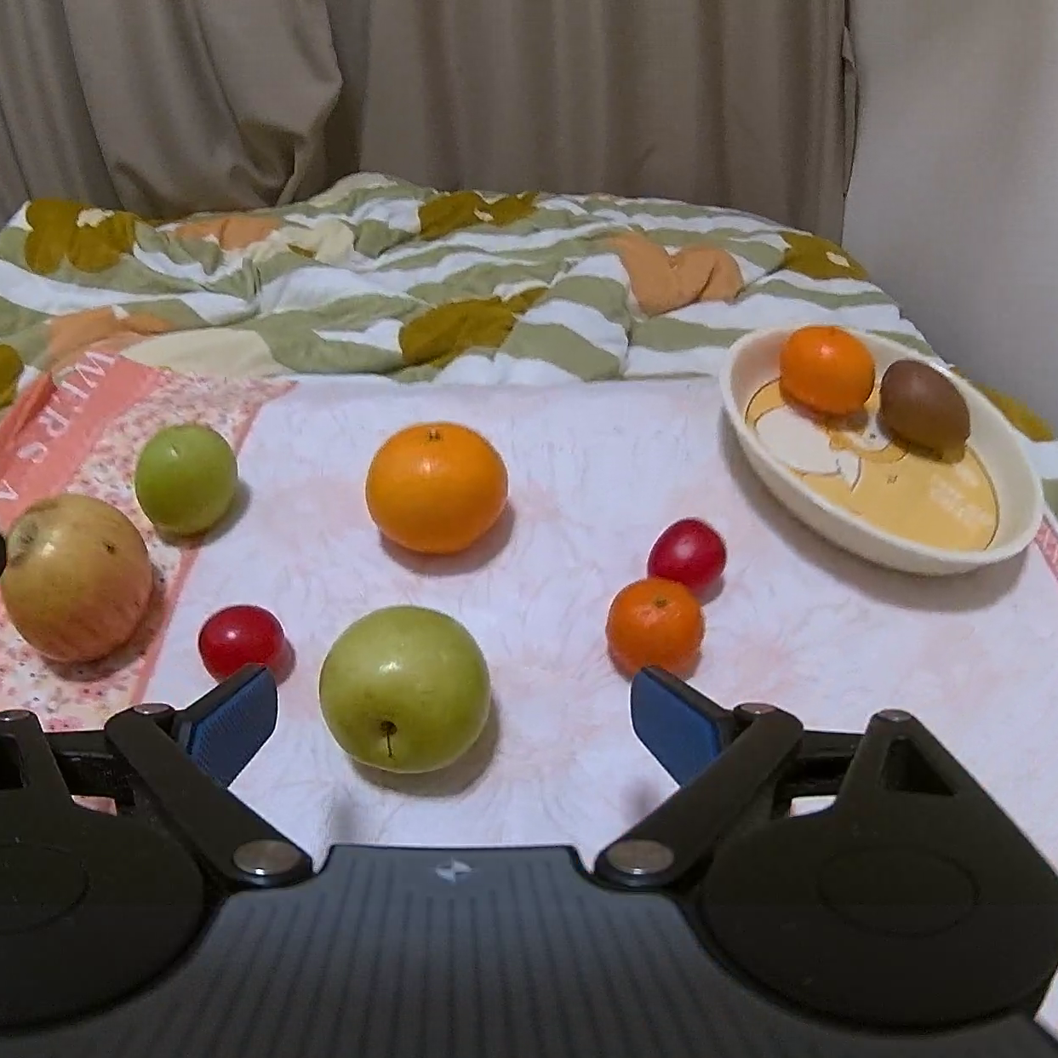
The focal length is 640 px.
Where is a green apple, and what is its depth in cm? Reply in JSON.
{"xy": [406, 677], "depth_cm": 17.9}
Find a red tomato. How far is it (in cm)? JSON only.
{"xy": [689, 550], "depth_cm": 23.5}
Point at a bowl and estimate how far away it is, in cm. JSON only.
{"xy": [902, 508], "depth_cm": 26.1}
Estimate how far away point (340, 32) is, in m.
0.985
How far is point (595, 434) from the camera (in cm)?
32.1
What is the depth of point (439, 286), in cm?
85.2
